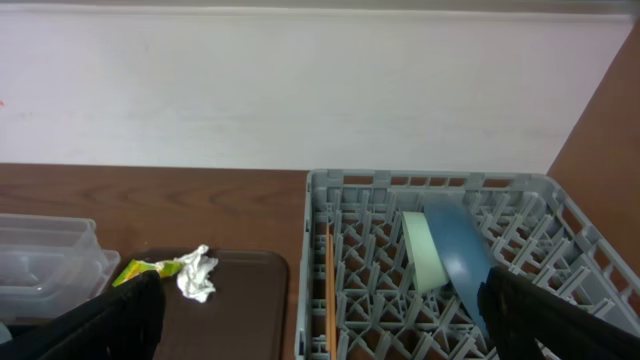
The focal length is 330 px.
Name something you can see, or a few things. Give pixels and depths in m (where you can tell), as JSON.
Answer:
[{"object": "tissue", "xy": [196, 272], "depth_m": 0.539}, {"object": "wrapper", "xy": [145, 268]}, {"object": "rack", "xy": [360, 190], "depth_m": 0.666}]

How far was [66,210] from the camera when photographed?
0.684 m

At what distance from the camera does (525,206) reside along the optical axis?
66.5 cm

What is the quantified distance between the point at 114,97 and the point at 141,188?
0.204 metres

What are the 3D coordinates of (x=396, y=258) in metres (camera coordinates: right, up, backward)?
(0.142, -0.143, -0.577)

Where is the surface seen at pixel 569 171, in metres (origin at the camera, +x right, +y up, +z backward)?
(0.560, 0.015, -0.712)

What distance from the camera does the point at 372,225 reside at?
654mm

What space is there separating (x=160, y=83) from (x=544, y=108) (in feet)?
2.632

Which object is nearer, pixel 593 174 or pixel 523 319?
pixel 523 319

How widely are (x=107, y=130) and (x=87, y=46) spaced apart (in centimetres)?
19.0

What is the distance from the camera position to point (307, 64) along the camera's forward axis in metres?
0.632

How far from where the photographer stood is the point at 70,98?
68.7cm

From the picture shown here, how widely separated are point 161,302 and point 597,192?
2.649 feet

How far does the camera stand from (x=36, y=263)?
579 millimetres

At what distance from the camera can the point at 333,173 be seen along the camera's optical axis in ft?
2.114

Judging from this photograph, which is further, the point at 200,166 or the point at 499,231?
the point at 200,166

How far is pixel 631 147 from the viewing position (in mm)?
569

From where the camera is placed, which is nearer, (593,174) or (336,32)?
(336,32)
